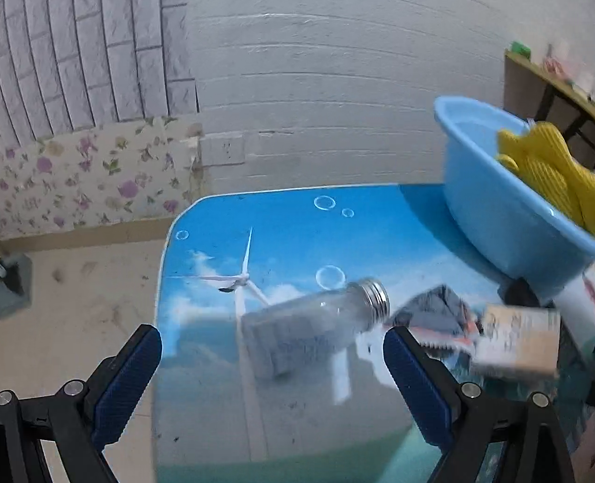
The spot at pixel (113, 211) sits 78.5 cm from the camera.
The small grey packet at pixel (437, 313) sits 15.2 cm from the camera.
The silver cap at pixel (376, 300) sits 15.5 cm from the camera.
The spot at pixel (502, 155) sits 15.4 cm from the camera.
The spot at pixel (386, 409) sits 13.8 cm from the camera.
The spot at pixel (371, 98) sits 66.6 cm from the camera.
